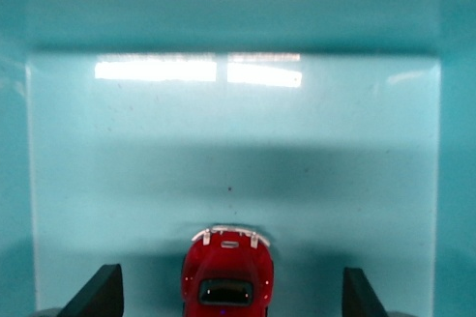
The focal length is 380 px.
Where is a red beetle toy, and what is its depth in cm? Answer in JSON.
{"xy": [226, 293], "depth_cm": 16.4}
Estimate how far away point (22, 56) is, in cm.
18.6
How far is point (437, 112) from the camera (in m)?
0.199
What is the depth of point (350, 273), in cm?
13.8
